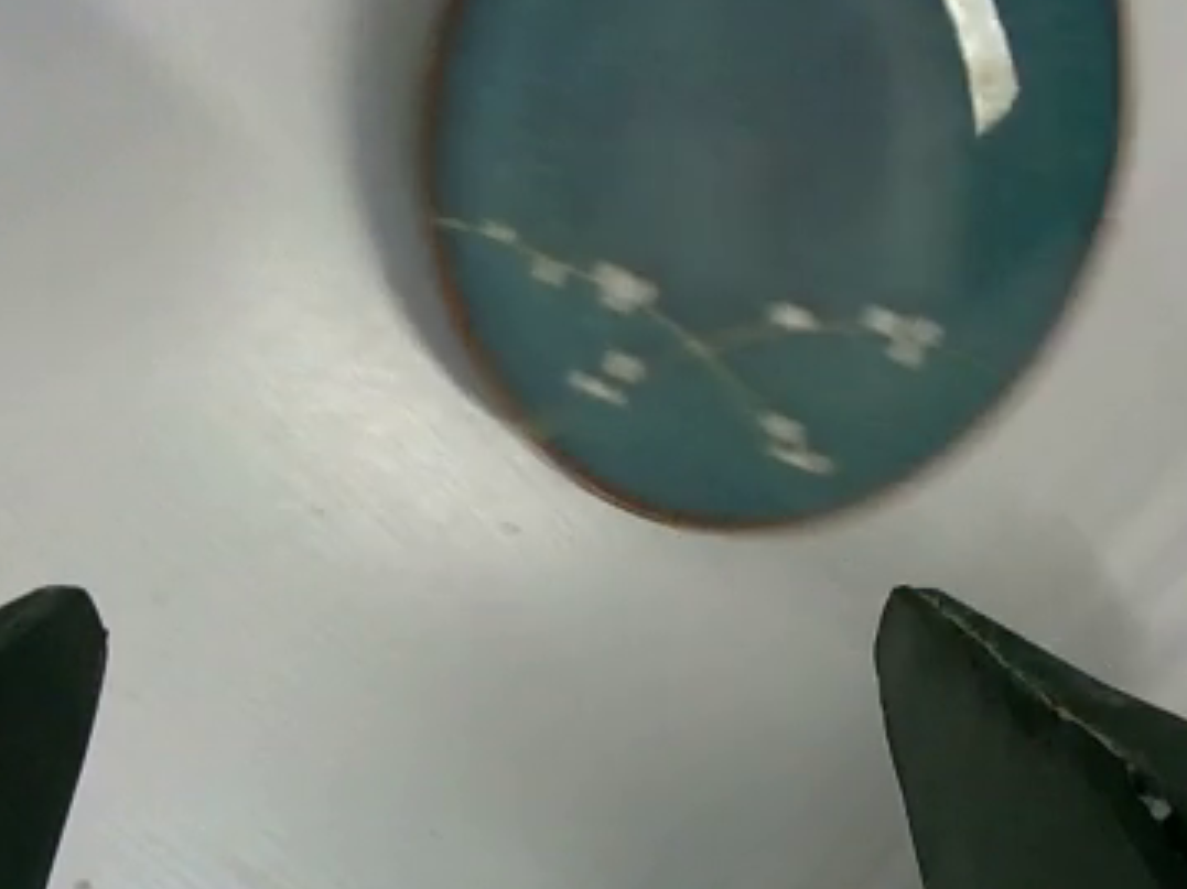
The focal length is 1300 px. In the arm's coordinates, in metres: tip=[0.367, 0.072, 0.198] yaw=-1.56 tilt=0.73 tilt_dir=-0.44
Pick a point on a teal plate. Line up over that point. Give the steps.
Teal plate: pixel (788, 94)
Going straight down, the gripper lands at: (236, 367)
Offset right in the image ≈ 0.147 m
Offset up in the image ≈ 0.067 m
Image right, in the arm's axes = (cos(yaw), sin(yaw)) = (cos(-1.56), sin(-1.56)) = (0.011, -1.000)
Image up, in the arm's axes = (-sin(yaw), cos(yaw)) = (1.000, 0.011)
Move = offset right · image right + offset up · image up = 0.147 · (0.011, -1.000) + 0.067 · (1.000, 0.011) = (0.069, -0.146) m
New position = tip + move = (0.367, 0.072) + (0.069, -0.146) = (0.436, -0.074) m
Distance to move = √(0.069² + (-0.146)²) = 0.161 m
Lined up before moving (within 0.02 m)? 0.161 ≥ 0.02, so no
